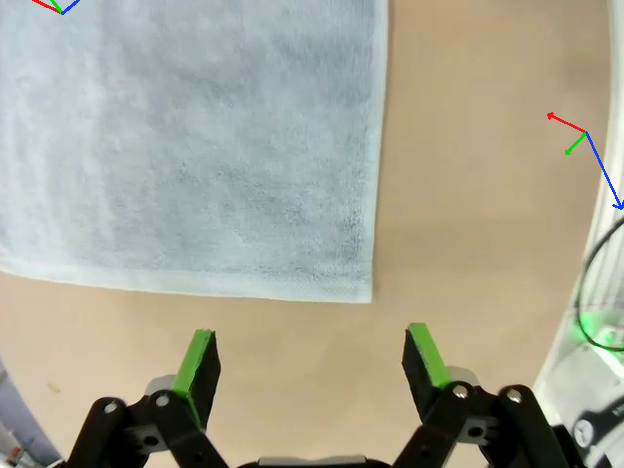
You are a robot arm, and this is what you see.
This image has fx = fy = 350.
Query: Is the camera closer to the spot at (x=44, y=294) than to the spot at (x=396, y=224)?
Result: no
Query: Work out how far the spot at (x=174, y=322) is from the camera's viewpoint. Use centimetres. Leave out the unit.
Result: 24.7
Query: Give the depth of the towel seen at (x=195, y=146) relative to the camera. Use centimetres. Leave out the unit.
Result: 19.6
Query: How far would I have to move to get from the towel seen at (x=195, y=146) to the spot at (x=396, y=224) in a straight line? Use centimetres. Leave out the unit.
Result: 12.7
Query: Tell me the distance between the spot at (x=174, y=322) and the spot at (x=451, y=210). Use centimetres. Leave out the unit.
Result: 20.8
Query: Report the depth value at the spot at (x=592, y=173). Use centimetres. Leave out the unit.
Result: 17.8
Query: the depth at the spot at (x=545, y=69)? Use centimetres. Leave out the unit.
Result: 15.9
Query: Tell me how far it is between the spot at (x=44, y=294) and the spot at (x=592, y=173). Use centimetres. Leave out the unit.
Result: 44.4
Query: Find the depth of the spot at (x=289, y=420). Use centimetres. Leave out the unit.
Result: 27.9
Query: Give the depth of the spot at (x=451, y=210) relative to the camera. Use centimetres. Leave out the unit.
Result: 19.8
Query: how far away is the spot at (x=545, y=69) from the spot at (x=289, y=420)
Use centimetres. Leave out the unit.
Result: 32.4
